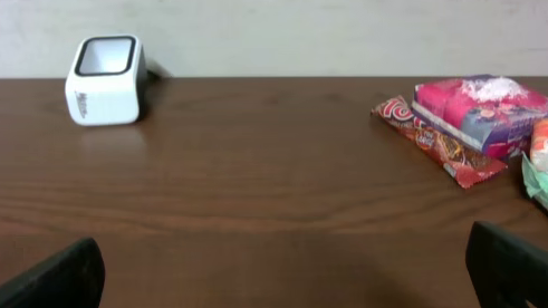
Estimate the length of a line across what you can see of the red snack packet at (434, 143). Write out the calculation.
Physical size ~ 16.0 cm
Opposite edges: (377, 106), (488, 178)
Apparent size = sqrt((488 - 377)**2 + (178 - 106)**2) = 132 px
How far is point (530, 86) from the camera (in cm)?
58.5
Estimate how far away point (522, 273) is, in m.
0.075
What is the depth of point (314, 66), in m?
0.609
